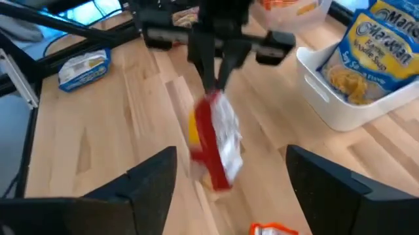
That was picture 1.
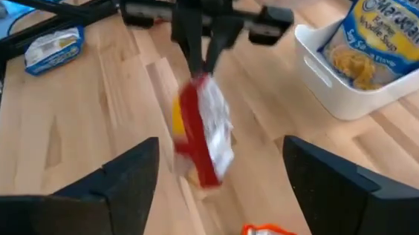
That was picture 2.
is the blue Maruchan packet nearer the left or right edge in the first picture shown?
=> left
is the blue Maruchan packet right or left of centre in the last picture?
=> left
